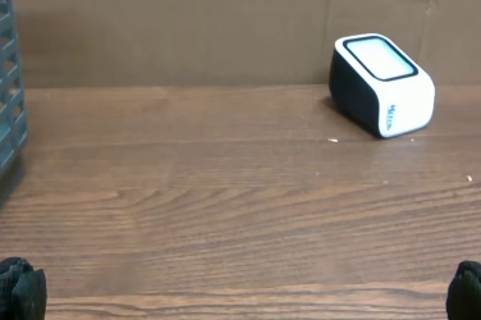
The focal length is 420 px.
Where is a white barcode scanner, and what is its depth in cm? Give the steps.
Pixel: (383, 90)
Endpoints: (335, 48), (422, 126)
Size in pixels = √((422 - 335)² + (126 - 48)²) = 117 px
Physical size ≈ 14.1 cm
Distance from the camera = focal length · physical size / size in pixels = 420 · 14.1 / 117 = 50.6 cm
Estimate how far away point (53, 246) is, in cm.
33.5
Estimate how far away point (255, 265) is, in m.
0.322
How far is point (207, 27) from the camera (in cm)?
59.1
